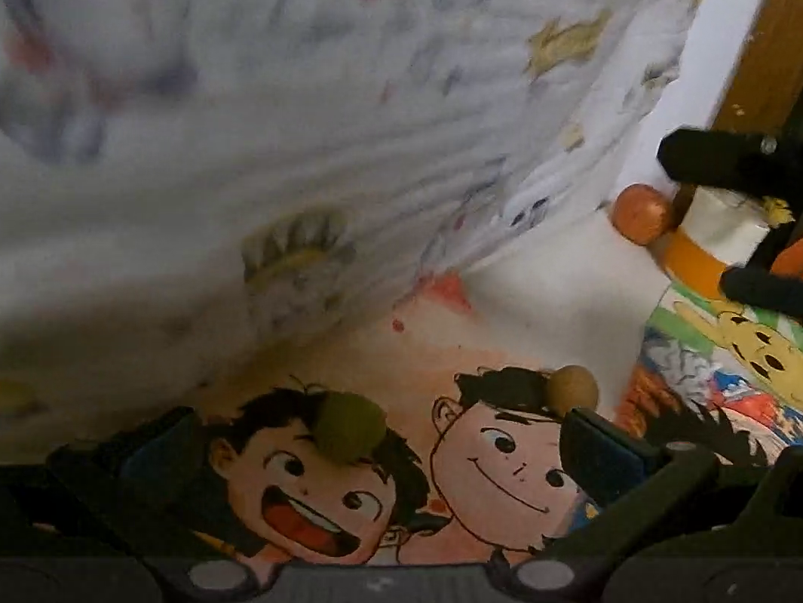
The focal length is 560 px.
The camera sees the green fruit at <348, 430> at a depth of 20 centimetres.
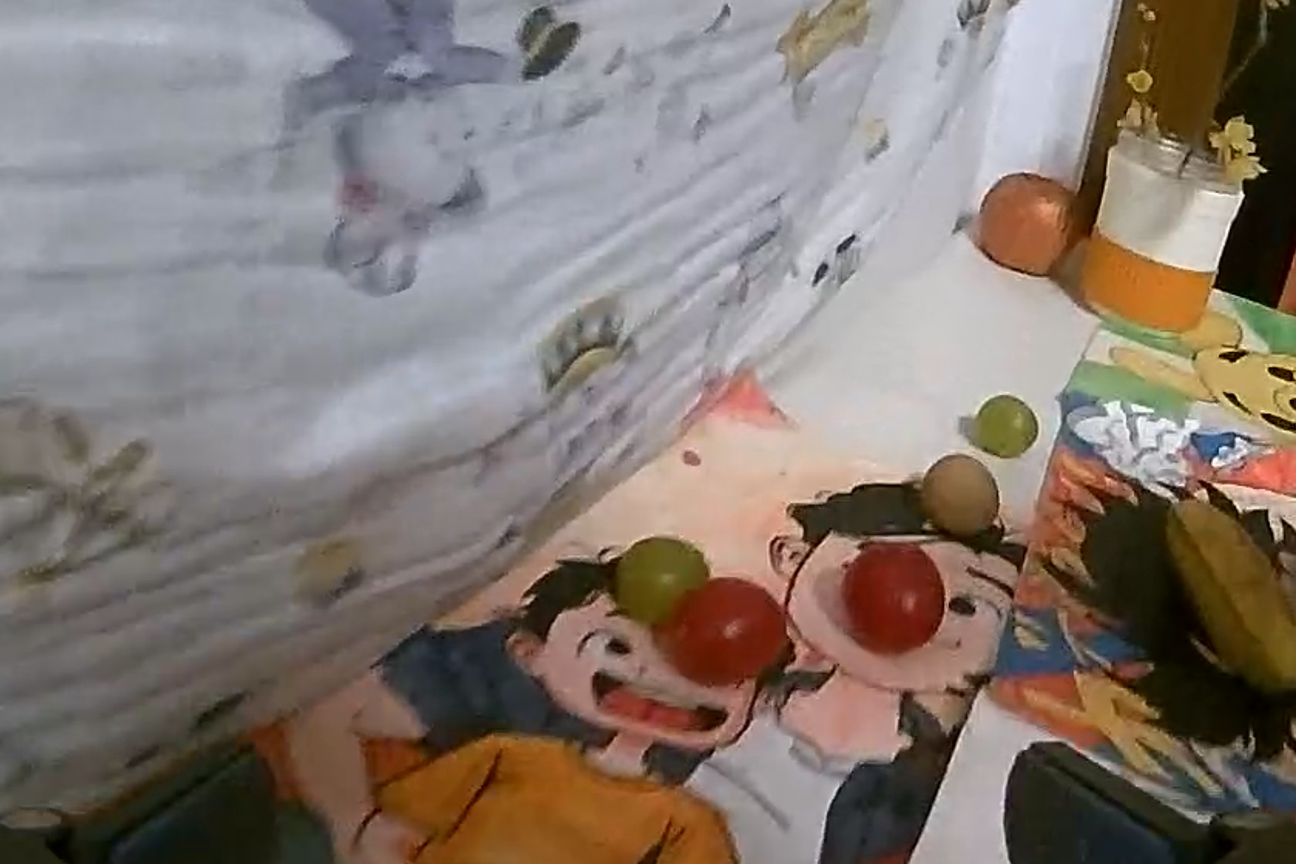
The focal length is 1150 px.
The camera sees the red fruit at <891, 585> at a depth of 32 centimetres.
